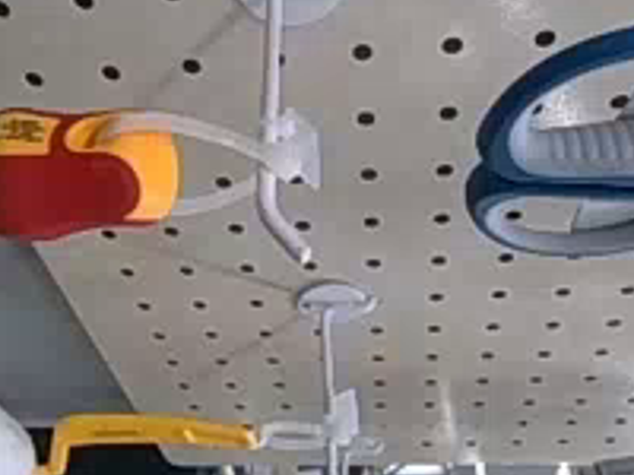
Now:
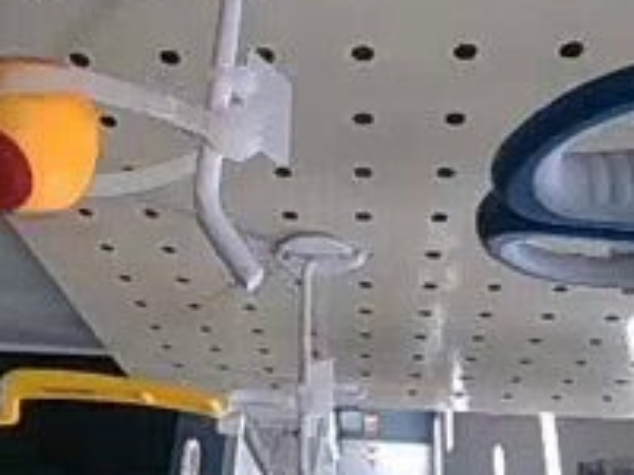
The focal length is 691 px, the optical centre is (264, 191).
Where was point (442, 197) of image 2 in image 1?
[440, 242]
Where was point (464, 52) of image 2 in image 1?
[447, 113]
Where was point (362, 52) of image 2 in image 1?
[365, 117]
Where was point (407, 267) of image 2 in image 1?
[413, 311]
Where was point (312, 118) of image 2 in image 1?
[326, 175]
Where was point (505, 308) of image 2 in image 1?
[505, 348]
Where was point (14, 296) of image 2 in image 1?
[56, 370]
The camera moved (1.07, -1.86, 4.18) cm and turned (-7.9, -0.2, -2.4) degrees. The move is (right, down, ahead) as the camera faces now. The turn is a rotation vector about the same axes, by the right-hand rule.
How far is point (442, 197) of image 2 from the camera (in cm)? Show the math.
Match in image 1: (440, 242)
Lens distortion: small
Corrected for the turn = (440, 242) rotated by (7.9, 0.2, 2.4) degrees = (442, 154)
Shift in y = 154 - 197 = -43 px
Pixels from centre = 154 - 191 = -37 px
Depth = (focal length · move down - pixels from centre · move ahead) / shift = (691 · (-1.86) - (-37) · 4.18) / (-43) = (-1285.26 - (-154.66)) / (-43) = -1130.6 / (-43) = 26.3 cm
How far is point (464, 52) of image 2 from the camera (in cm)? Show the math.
Match in image 1: (447, 113)
Lens distortion: small
Corrected for the turn = (447, 113) rotated by (7.9, 0.2, 2.4) degrees = (459, 22)
Shift in y = 22 - 52 = -30 px
Pixels from centre = 22 - 191 = -169 px
Depth = (focal length · move down - pixels from centre · move ahead) / shift = (691 · (-1.86) - (-169) · 4.18) / (-30) = (-1285.26 - (-706.42)) / (-30) = -578.84 / (-30) = 19.3 cm
